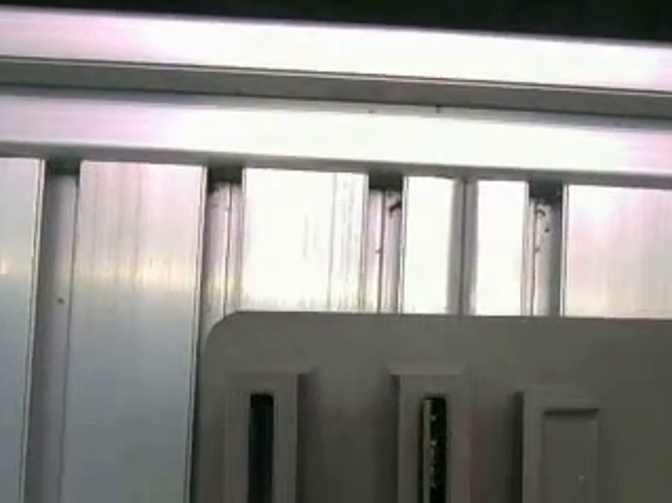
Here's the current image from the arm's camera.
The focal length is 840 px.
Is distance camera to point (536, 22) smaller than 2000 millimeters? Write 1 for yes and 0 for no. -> 1
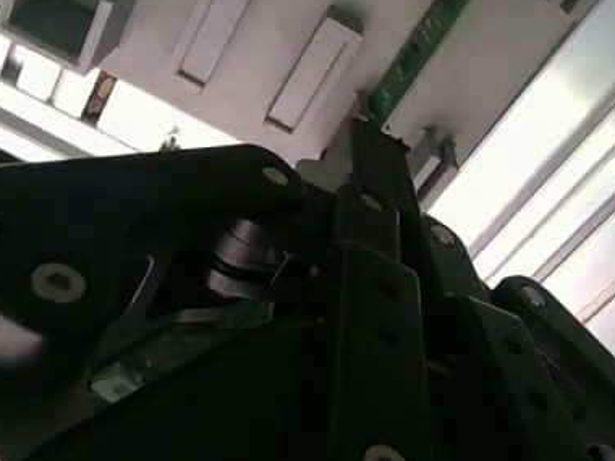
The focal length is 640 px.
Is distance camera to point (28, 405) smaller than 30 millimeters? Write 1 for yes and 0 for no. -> 0
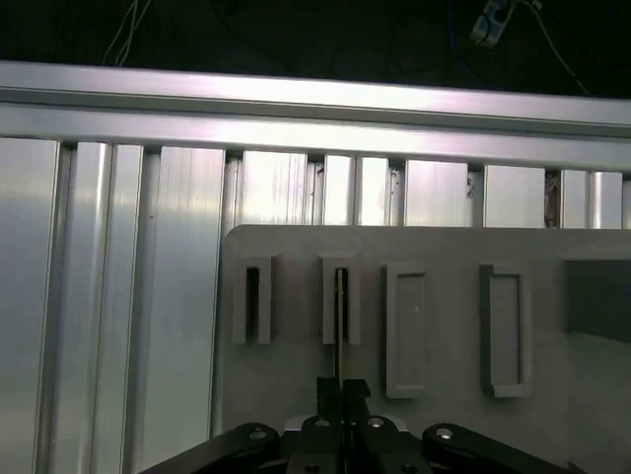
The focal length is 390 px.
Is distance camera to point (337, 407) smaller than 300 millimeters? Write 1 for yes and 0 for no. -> 1
